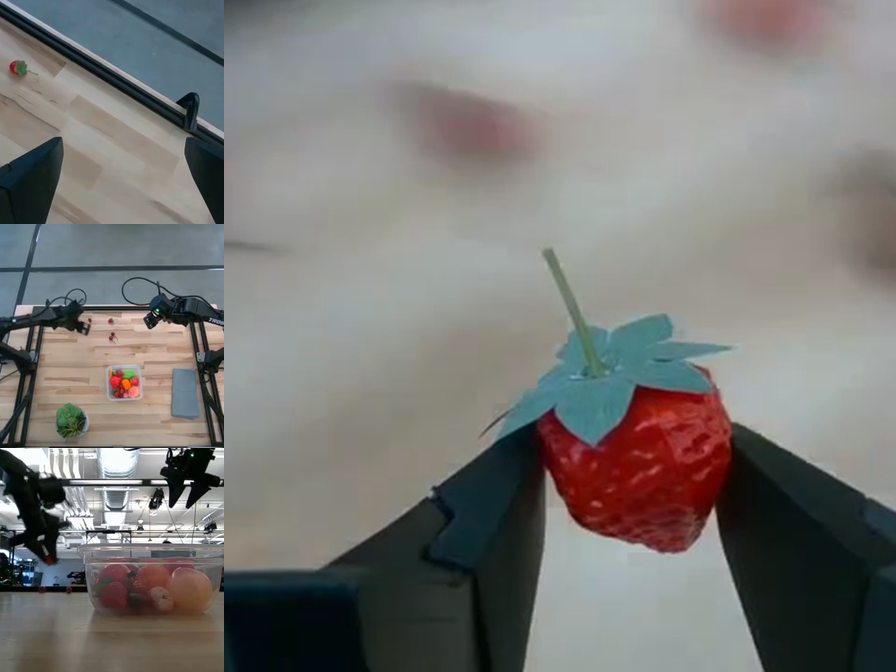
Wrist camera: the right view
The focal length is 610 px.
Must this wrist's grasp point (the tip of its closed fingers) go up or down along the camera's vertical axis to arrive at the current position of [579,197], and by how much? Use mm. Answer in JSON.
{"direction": "up", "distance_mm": 68}

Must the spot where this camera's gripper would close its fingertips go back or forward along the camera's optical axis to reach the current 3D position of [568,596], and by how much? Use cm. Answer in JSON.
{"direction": "forward", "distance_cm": 8.5}

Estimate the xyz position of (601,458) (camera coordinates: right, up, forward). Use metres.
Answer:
(0.006, -0.017, 0.085)

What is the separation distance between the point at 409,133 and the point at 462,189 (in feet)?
0.08

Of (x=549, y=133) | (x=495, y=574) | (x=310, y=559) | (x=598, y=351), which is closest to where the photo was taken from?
(x=495, y=574)

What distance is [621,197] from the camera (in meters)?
0.21

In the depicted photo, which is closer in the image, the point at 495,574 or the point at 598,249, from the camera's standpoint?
the point at 495,574

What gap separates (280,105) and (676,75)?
137 mm

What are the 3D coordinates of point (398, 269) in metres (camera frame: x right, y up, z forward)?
(-0.052, 0.021, 0.198)

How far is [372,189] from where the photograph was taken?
0.20 metres

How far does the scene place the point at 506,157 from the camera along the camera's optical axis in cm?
20.7

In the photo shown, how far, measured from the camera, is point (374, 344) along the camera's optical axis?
194 mm

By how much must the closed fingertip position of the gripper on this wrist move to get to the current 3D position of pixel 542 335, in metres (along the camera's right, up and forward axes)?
(-0.018, 0.021, 0.093)

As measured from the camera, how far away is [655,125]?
21.6cm

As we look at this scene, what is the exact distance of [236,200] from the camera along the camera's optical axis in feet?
0.63

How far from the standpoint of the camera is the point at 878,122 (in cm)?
23.1

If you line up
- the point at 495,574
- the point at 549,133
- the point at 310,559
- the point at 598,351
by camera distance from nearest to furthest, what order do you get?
the point at 495,574, the point at 598,351, the point at 310,559, the point at 549,133

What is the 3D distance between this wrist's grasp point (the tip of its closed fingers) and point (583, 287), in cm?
10.4

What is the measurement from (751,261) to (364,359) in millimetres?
137

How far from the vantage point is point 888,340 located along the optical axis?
221mm

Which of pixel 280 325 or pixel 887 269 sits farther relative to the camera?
pixel 887 269

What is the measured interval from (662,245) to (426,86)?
0.10m

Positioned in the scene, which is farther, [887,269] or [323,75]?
[887,269]

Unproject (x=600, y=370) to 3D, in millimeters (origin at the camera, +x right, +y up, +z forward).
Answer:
(6, -6, 97)

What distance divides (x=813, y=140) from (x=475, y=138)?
0.13 m

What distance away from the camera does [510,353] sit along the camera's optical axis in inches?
7.88
